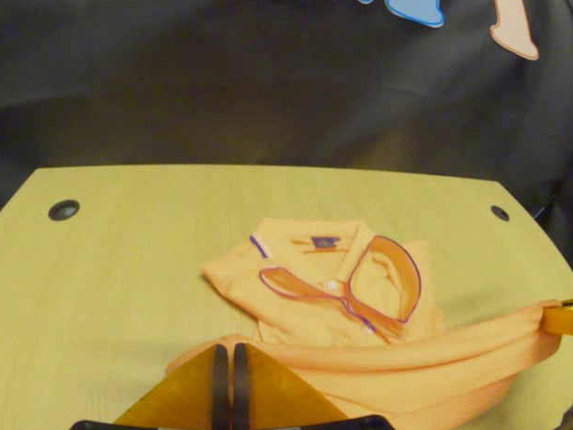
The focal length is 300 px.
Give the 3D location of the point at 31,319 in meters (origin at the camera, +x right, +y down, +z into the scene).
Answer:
(-0.281, 0.140, 0.224)

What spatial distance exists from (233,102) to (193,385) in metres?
0.49

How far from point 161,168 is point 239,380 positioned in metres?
0.51

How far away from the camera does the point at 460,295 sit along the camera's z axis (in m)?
0.36

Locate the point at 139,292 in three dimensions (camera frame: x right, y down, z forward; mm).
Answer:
(-163, 102, 298)

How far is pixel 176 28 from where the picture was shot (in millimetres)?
363

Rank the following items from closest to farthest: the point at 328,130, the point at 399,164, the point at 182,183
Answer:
the point at 182,183
the point at 328,130
the point at 399,164

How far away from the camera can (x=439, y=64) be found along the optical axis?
1.596 feet

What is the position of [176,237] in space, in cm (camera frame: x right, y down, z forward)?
(-14.8, 3.6, 38.1)

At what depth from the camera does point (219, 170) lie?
54.4cm

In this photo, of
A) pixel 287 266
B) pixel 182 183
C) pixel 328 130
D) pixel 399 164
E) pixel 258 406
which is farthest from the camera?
pixel 399 164

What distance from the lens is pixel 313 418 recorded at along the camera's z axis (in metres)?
0.08

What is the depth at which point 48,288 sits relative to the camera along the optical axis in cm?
26.5

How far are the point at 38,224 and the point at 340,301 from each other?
454mm

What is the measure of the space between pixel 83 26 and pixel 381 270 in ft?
2.04

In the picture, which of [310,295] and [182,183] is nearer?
[310,295]

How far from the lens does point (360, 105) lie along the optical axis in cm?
52.9

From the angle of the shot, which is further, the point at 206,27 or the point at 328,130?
the point at 328,130

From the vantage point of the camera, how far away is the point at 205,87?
0.45 metres

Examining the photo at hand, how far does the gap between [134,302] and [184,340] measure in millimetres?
79

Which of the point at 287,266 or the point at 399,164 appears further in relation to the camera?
the point at 399,164

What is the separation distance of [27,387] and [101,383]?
89mm

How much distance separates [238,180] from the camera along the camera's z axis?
1.718ft
